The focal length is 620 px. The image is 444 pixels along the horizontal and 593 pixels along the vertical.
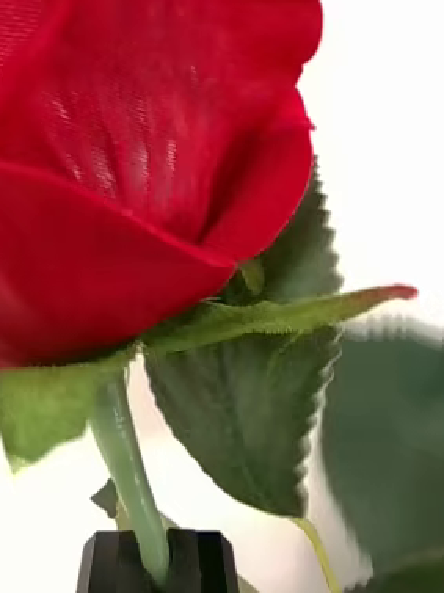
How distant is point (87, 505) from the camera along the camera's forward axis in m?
0.167

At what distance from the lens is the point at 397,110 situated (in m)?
0.204

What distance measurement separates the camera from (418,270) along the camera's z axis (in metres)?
0.199

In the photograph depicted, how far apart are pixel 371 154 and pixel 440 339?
62 mm

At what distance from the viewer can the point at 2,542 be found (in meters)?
0.161

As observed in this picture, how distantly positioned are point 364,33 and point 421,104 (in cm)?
3.0

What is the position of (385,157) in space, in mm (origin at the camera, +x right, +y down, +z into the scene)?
(52, -45, 201)

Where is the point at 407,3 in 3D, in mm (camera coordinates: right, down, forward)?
(64, -102, 211)

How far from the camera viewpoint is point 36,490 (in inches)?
6.49

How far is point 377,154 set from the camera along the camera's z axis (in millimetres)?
201

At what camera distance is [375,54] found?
0.674ft

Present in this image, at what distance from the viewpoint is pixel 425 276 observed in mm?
199

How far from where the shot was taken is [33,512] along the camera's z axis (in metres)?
0.164

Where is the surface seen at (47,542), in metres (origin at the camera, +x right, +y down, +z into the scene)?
(-0.046, 0.065, 0.164)
